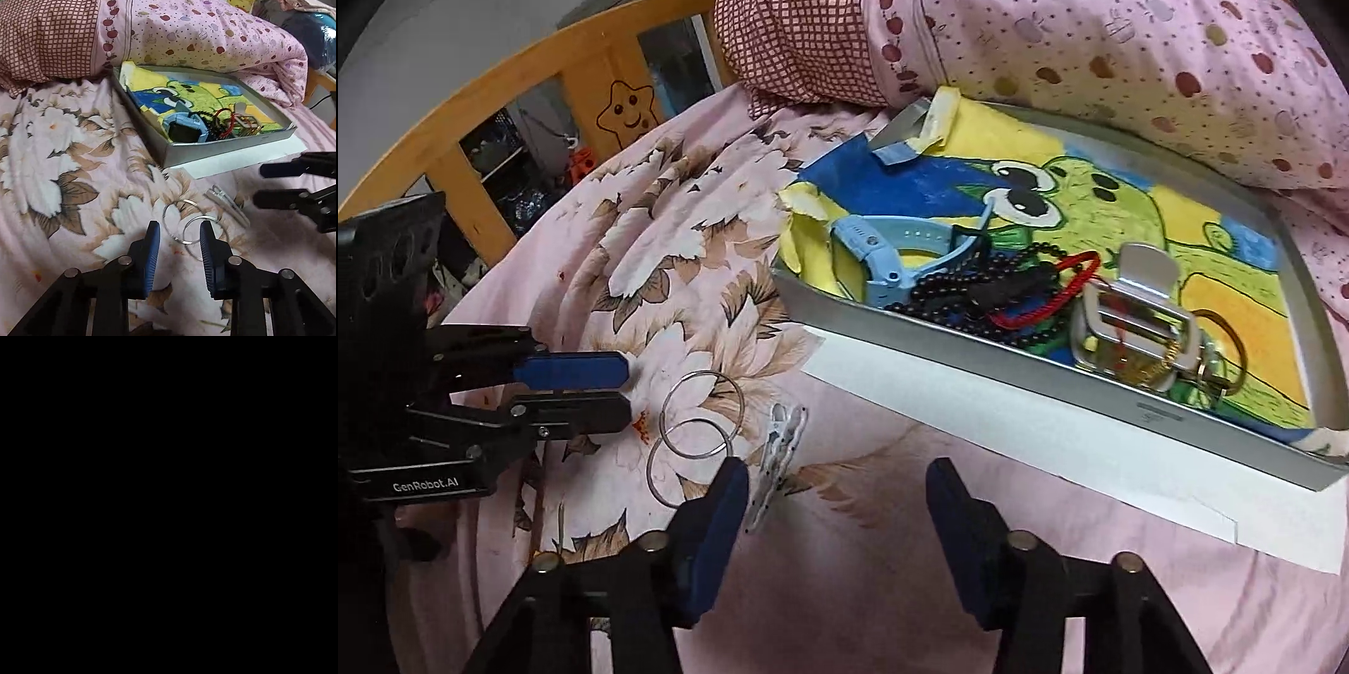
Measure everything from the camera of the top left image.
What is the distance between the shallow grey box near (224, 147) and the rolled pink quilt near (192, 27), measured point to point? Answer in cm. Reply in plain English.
About 25.0 cm.
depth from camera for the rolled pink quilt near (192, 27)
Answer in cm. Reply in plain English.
Depth: 26.6 cm.
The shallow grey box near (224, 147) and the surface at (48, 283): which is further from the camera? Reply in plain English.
Looks like the shallow grey box near (224, 147).
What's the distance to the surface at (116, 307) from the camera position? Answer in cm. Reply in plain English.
Maybe 4.8 cm.
